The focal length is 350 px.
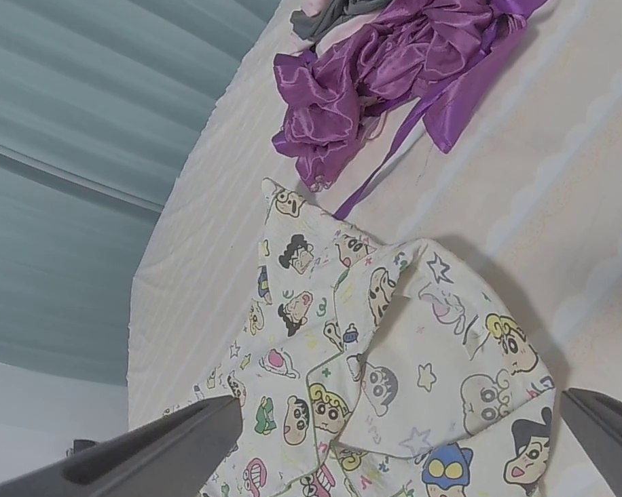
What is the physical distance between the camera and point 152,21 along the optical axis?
1.233m

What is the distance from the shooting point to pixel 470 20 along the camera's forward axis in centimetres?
24.7

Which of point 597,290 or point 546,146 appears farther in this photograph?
point 546,146

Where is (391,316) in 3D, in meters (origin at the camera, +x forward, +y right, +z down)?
(0.286, 0.066, 0.057)

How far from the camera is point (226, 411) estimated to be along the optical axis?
0.092 metres

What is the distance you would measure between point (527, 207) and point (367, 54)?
0.226m

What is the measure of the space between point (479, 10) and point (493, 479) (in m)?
0.356

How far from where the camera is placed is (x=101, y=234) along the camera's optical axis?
1.745m

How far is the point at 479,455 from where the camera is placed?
17.5cm

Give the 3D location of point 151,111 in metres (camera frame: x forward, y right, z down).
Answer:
(1.465, -0.725, -0.584)

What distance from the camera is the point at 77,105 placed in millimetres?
1350

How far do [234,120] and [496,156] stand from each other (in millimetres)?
812

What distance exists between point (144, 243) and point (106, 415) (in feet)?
4.616

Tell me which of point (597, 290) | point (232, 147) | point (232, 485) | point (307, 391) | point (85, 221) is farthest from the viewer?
point (85, 221)

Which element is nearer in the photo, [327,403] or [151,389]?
[327,403]

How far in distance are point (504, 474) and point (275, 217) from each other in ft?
1.162

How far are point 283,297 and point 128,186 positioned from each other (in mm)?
1534

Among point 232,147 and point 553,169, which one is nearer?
point 553,169

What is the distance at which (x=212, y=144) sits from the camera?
1.045 meters

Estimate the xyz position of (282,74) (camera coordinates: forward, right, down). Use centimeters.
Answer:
(40.2, -4.0, -20.9)

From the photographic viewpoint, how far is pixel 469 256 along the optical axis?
24.3 centimetres

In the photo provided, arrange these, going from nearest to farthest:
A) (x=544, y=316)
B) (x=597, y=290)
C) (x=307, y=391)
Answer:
(x=597, y=290) < (x=544, y=316) < (x=307, y=391)

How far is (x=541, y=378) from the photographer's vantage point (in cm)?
16.0
